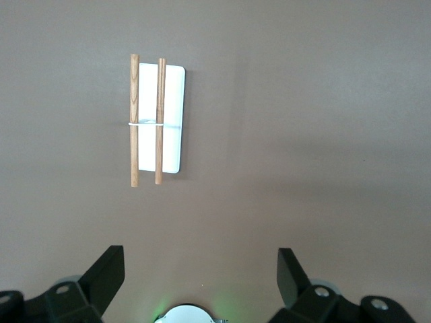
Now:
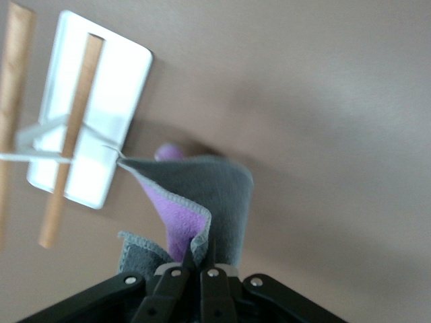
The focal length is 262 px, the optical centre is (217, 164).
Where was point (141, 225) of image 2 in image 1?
[206, 178]
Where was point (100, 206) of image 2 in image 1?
[177, 171]
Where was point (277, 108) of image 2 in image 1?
[261, 73]
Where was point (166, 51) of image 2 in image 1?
[191, 65]
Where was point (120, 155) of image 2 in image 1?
[182, 133]
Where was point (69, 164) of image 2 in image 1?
[161, 125]
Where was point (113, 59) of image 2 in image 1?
[166, 79]
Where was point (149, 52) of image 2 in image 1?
[183, 68]
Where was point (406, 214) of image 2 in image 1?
[376, 111]
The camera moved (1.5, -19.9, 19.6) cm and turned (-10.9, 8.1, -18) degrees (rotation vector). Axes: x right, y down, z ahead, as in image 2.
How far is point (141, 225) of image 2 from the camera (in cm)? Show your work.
Match in image 1: (206, 178)
Lens distortion: small
Corrected for the turn = (206, 178) rotated by (10.9, -8.1, 18) degrees = (173, 118)
Parallax in y = 118 - 225 = -107 px
Pixels from centre = 118 - 164 = -46 px
Depth = (focal length * move down - pixels from centre * move ahead) / parallax = (262 * (-19.9) - (-46) * 19.6) / (-107) = (-5213.8 - (-901.6)) / (-107) = -4312.2 / (-107) = 40.3 cm
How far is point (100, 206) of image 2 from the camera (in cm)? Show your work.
Match in image 1: (177, 171)
Lens distortion: small
Corrected for the turn = (177, 171) rotated by (10.9, -8.1, 18) degrees = (145, 101)
Parallax in y = 101 - 206 = -105 px
Pixels from centre = 101 - 164 = -63 px
Depth = (focal length * move down - pixels from centre * move ahead) / parallax = (262 * (-19.9) - (-63) * 19.6) / (-105) = (-5213.8 - (-1234.8)) / (-105) = -3979 / (-105) = 37.9 cm
